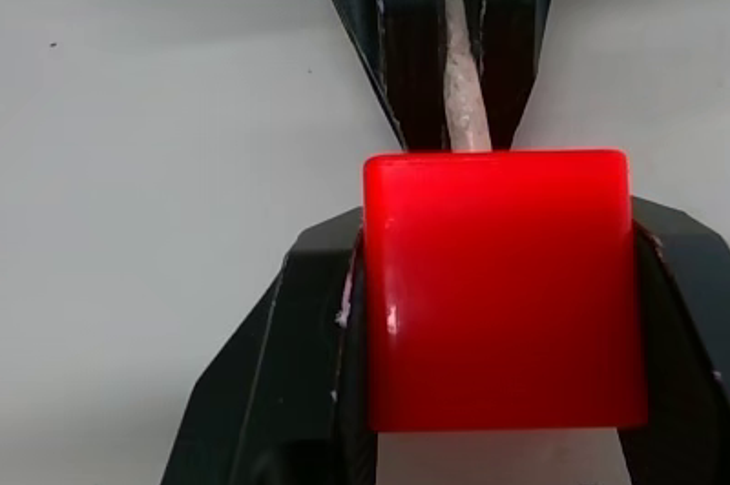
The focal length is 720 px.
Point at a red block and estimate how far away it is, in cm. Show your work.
Position in the image: (500, 292)
Edge pixels: (500, 153), (508, 427)
Size in pixels = √((508 - 500)² + (427 - 153)²) = 274 px
Actual size ≈ 2.9 cm
Distance = focal length · actual size / size in pixels = 720 · 2.9 / 274 = 7.6 cm
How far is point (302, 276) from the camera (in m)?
0.072
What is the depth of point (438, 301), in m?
0.076
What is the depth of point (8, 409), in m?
0.093
